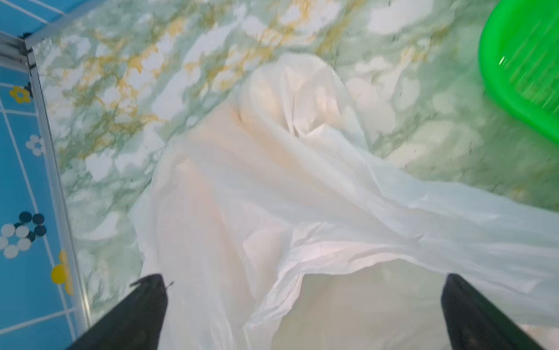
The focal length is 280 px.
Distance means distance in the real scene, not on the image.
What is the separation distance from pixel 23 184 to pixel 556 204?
2.423ft

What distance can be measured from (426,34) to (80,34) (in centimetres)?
52.4

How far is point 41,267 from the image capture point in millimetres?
499

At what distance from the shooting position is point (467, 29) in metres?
0.300

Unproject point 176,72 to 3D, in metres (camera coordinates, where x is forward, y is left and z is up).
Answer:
(0.409, 0.149, 0.142)

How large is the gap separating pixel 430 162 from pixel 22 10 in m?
0.656

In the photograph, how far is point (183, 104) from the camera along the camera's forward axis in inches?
16.05

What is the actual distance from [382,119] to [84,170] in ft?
1.451

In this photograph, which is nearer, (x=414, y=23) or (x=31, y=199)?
(x=414, y=23)

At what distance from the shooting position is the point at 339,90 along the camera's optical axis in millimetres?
321

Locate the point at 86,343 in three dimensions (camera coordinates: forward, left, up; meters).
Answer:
(0.076, 0.043, -0.035)

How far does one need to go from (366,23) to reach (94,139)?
42.8 cm

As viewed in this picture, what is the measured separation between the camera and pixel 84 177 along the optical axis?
45.8 cm

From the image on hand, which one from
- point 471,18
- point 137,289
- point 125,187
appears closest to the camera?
point 137,289

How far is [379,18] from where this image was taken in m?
0.327

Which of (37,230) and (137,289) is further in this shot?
(37,230)

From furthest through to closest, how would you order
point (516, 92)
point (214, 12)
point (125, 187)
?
1. point (125, 187)
2. point (214, 12)
3. point (516, 92)

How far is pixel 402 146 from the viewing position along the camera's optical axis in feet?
1.080

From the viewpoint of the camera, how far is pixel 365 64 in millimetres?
335

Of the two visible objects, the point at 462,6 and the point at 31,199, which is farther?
the point at 31,199

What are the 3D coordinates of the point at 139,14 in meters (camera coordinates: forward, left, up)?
(0.424, 0.216, 0.233)

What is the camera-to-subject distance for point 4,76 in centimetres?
51.2

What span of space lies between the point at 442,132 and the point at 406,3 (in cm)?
15.6
